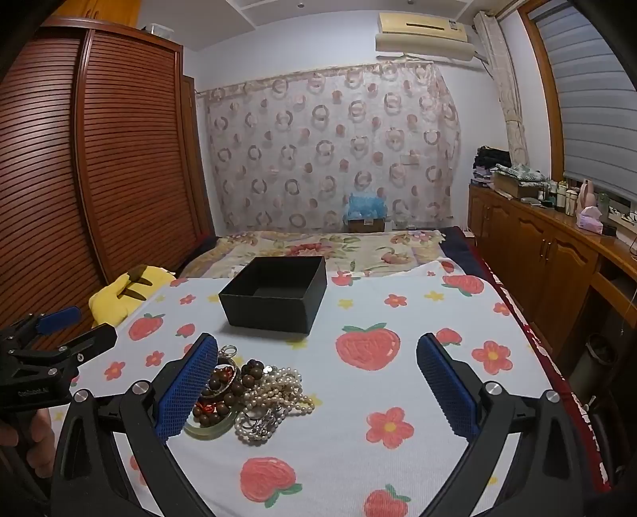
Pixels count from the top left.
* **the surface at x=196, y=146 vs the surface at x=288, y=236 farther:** The surface at x=196, y=146.
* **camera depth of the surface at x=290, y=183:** 2.1m.
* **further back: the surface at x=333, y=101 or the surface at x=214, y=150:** The surface at x=214, y=150.
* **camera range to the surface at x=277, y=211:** 2.3m.
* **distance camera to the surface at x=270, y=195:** 2.2m.
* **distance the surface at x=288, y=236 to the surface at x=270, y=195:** 0.9m.
